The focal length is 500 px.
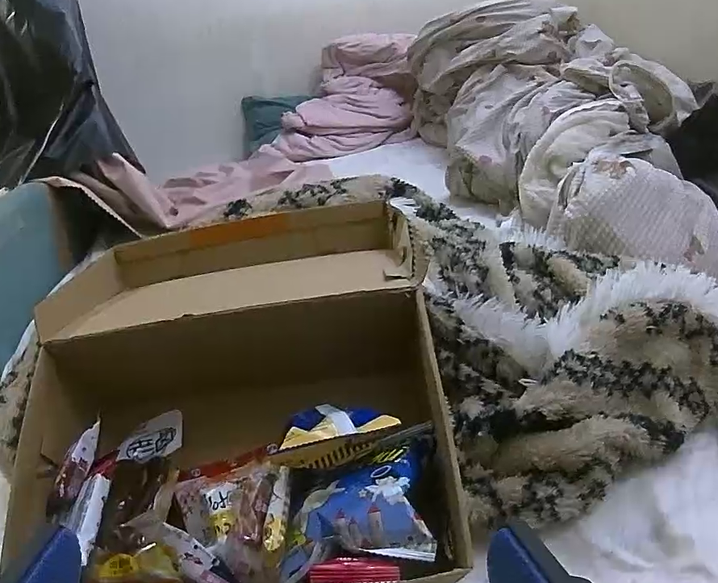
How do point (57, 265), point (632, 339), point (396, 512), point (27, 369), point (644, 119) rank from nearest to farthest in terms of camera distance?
point (396, 512) < point (632, 339) < point (27, 369) < point (644, 119) < point (57, 265)

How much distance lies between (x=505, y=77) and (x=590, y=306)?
2.970 feet

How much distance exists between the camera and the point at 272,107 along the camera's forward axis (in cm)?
157.7

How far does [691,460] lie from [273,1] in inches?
68.02

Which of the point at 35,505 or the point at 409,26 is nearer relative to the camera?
the point at 35,505

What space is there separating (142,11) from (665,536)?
6.150 feet

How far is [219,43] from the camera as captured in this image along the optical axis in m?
1.53

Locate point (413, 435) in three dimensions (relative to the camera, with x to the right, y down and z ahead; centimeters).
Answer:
(3.6, 9.1, 31.0)

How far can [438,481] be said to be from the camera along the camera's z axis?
289mm

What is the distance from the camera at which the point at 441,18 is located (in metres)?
1.25

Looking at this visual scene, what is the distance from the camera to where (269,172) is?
1.28 meters

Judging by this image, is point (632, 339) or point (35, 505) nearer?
point (35, 505)

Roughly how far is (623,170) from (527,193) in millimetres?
148

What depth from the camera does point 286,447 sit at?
276mm

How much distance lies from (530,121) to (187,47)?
1.25 m

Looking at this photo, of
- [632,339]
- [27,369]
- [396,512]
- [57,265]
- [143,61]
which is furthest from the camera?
[143,61]

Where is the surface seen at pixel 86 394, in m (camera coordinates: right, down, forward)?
(-0.227, 0.081, 0.366)

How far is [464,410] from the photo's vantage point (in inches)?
14.35

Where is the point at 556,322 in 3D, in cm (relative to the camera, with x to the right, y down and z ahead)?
(16.4, 2.0, 39.0)

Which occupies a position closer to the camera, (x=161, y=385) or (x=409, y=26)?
(x=161, y=385)

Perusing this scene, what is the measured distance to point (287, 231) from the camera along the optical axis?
1.615 ft

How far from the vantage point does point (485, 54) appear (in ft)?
3.67

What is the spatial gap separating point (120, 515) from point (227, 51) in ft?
5.37
